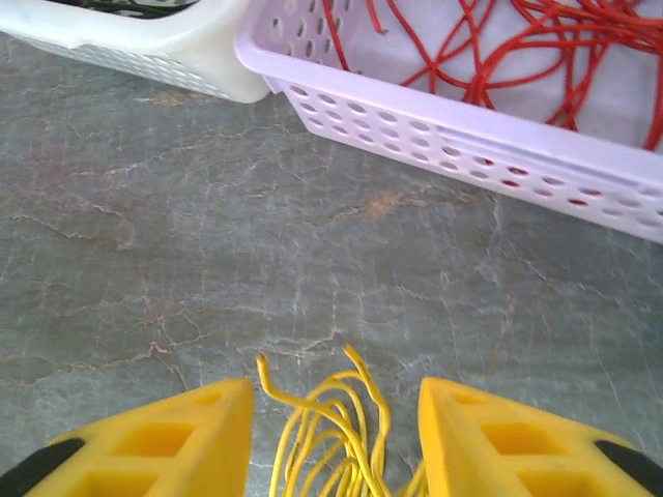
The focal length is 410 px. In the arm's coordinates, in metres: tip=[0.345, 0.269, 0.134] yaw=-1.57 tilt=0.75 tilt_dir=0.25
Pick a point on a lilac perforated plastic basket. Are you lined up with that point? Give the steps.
Lilac perforated plastic basket: pixel (597, 178)
Where the gripper would land, going straight down: (387, 375)
Error right in the image ≈ 0.080 m
Error up in the image ≈ 0.067 m
Image right, in the arm's axes = (cos(yaw), sin(yaw)) = (cos(-1.57), sin(-1.57)) = (0.001, -1.000)
Image up, in the arm's axes = (-sin(yaw), cos(yaw)) = (1.000, 0.001)
Move = error right × image right + error up × image up = 0.080 × (0.001, -1.000) + 0.067 × (1.000, 0.001) = (0.067, -0.080) m
Goal = tip + move = (0.345, 0.269) + (0.067, -0.080) = (0.412, 0.189) m
Length of the move = √(0.067² + (-0.080)²) = 0.104 m
Lined up (within 0.02 m)? 0.104 ≥ 0.02, so no
